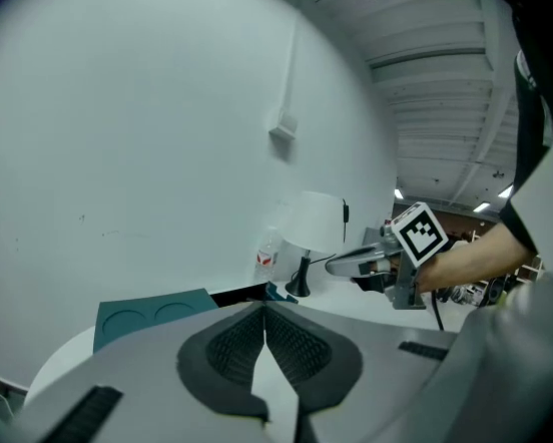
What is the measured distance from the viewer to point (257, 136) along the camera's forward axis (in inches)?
17.45

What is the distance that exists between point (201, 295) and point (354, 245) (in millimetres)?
1042

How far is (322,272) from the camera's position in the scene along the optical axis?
78.5cm

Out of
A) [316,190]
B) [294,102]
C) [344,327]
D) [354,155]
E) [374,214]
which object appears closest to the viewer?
[344,327]

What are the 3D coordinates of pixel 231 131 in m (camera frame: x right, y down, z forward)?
(-0.123, -0.261, 0.390)

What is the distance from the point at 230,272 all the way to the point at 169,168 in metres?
0.36

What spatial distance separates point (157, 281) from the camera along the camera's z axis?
0.33 meters

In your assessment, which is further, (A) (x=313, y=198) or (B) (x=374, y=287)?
(A) (x=313, y=198)

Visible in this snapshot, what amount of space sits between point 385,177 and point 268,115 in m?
1.37

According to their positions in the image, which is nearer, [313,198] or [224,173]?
[224,173]

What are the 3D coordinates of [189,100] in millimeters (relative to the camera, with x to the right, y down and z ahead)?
(-217, -322, 300)

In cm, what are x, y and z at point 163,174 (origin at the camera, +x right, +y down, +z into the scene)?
(-27.3, -11.9, 30.6)

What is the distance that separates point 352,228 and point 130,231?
1099 mm

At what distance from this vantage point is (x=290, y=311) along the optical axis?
8.8 centimetres

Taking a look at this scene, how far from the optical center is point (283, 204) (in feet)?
1.82

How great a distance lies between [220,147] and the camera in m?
0.38

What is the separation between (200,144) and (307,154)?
1.326 feet

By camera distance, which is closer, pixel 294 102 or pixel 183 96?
pixel 183 96

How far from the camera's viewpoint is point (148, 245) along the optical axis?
0.31m

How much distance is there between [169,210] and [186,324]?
1.171ft

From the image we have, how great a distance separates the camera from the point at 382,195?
1298mm

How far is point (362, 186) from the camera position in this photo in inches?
37.94

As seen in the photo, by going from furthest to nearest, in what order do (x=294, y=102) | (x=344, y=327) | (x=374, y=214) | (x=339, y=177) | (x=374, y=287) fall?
(x=374, y=214), (x=339, y=177), (x=294, y=102), (x=374, y=287), (x=344, y=327)
